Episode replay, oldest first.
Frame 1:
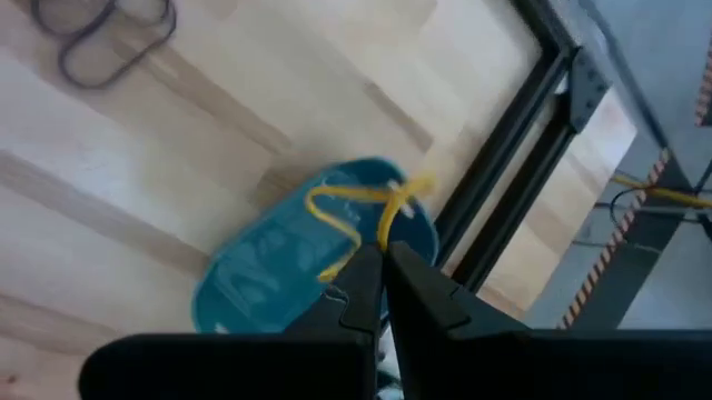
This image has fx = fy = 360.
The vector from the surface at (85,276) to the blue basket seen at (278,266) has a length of 12.3 cm.
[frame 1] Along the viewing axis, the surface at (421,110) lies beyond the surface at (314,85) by 4.0 cm.
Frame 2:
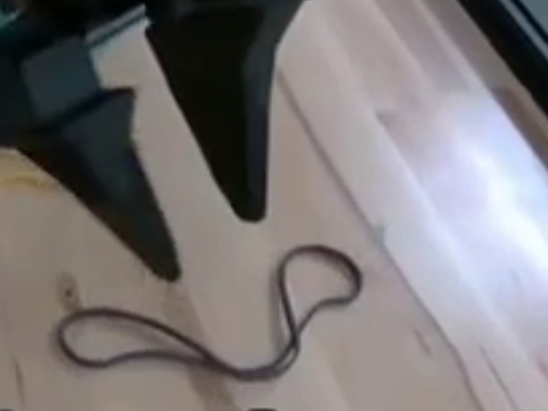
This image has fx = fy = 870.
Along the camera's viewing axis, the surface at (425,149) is 45.2 cm out.
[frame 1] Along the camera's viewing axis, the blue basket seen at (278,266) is 27.3 cm out.
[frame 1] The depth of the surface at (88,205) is 22.0 cm.
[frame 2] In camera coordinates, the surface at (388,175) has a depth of 43.2 cm.
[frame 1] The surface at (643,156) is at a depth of 188.7 cm.
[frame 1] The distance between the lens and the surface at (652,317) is 226.7 cm.
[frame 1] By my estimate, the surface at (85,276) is 22.7 cm from the camera.
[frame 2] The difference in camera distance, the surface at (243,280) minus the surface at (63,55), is 13.3 cm.
